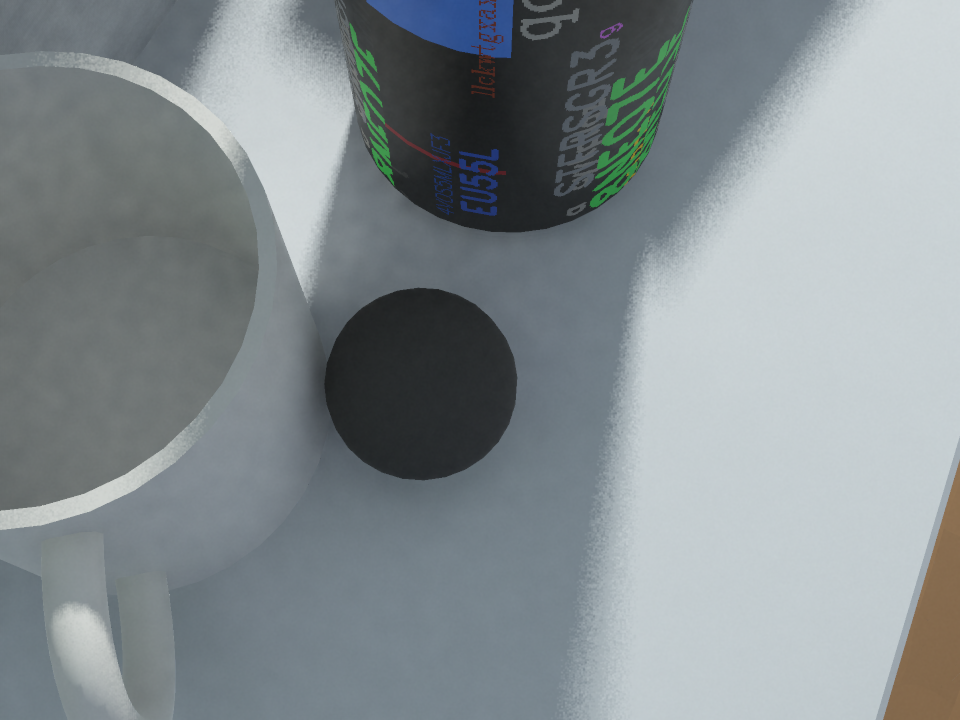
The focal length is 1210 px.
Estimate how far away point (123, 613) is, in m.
0.234
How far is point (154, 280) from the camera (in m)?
0.275
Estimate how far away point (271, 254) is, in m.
0.200
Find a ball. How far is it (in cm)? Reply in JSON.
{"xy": [421, 384], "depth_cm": 23.1}
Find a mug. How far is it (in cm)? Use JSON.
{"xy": [139, 364], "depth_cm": 26.9}
